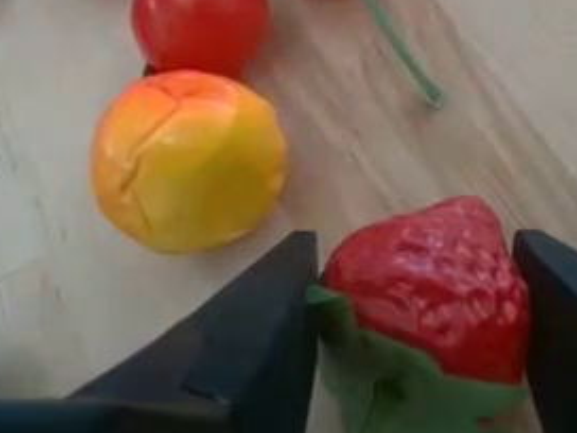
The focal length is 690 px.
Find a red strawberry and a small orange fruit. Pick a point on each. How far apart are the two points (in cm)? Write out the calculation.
Red strawberry: at (423, 270), depth ≈ 9.1 cm
Small orange fruit: at (191, 147), depth ≈ 10.2 cm
Gap in the image plane ≈ 3.7 cm
Depth gap = 10.2 − 9.1 = 1.1 cm
Total distance = √(gap in the image plane² + depth gap²) = √(3.7² + 1.1²) = 3.9 cm
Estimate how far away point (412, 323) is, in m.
0.09
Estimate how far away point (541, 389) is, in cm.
9.2
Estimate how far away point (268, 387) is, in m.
0.07
